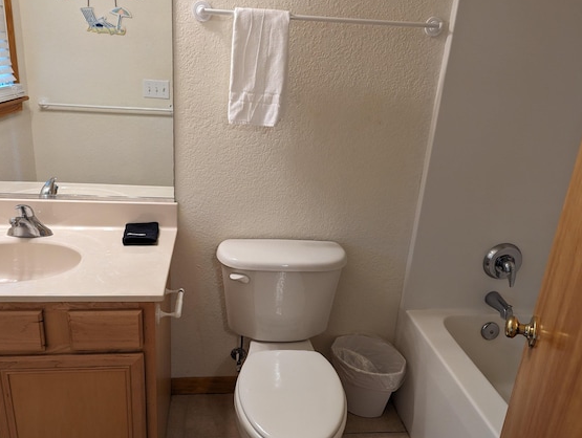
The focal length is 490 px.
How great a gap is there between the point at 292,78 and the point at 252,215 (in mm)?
526

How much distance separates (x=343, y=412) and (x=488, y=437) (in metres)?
0.43

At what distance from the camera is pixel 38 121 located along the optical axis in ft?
5.53

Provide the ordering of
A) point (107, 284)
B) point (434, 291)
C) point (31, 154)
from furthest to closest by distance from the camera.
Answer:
point (434, 291) > point (31, 154) > point (107, 284)

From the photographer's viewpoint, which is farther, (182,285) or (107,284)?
(182,285)

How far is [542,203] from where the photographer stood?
1.93 metres

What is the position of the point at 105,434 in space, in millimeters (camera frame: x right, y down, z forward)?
(-576, 668, 1488)

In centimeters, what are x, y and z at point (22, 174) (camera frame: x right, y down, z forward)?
(-97, -16, 174)

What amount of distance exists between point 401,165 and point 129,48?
1057mm

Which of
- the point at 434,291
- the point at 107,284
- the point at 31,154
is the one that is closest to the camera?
the point at 107,284

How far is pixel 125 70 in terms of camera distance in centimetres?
165

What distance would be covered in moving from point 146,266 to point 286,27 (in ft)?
2.85

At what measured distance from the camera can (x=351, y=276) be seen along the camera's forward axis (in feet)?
6.61

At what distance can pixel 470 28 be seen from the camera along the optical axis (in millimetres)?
1671

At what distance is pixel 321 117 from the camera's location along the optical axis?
69.3 inches

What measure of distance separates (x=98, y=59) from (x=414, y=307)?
1.54m

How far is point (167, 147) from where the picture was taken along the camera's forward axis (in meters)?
1.74

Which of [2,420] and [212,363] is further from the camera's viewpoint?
[212,363]

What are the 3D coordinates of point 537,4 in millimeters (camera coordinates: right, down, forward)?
(833, -725, 1667)

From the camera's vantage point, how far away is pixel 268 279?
1.74 m

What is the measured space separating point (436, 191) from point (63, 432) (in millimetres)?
1514

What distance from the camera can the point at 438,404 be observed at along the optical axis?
174 cm
